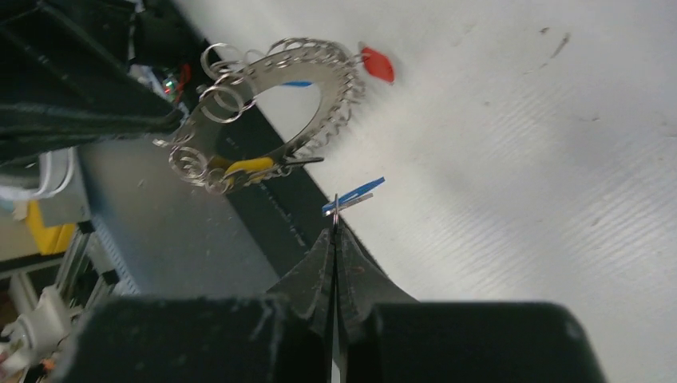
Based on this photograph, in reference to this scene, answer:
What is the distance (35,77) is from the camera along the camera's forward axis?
164mm

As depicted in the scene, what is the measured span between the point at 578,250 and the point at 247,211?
0.346m

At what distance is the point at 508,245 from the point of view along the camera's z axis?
10.83 inches

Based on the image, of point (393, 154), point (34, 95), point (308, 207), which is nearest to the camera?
point (34, 95)

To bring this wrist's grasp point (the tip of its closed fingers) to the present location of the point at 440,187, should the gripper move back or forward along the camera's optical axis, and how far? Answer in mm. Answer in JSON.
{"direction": "forward", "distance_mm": 149}

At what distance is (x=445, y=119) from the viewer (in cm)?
28.8

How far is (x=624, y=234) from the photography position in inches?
9.18

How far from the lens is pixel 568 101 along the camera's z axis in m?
0.239

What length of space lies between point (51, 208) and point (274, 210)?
64.8 centimetres

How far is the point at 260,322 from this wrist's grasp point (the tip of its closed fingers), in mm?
118

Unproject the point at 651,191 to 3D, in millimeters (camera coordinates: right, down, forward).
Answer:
(203, -2, 223)

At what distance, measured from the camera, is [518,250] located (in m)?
0.272

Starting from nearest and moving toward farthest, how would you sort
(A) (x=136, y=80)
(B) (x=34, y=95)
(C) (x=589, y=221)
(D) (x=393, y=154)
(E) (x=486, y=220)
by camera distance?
(B) (x=34, y=95) < (A) (x=136, y=80) < (C) (x=589, y=221) < (E) (x=486, y=220) < (D) (x=393, y=154)

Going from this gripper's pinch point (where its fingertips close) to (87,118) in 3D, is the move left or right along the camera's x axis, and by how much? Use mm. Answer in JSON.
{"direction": "left", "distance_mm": 120}

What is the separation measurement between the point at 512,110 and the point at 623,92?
2.58 inches

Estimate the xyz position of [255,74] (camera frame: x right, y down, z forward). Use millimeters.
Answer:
(-47, -67, 192)

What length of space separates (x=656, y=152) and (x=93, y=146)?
31.27 inches

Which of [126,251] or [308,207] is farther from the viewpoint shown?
[126,251]

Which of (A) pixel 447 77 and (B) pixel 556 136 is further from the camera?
(A) pixel 447 77

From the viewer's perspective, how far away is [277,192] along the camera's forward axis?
0.404 metres

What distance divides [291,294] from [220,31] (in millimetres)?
427

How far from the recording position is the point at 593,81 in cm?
23.1

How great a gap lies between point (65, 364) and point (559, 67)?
294mm

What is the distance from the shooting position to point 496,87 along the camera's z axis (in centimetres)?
26.3

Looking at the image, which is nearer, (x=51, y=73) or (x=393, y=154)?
(x=51, y=73)

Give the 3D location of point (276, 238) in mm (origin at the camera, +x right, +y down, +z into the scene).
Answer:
(-75, 53, 416)

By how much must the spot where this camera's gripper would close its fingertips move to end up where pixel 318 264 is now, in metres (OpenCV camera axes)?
(-0.005, 0.002, -0.050)
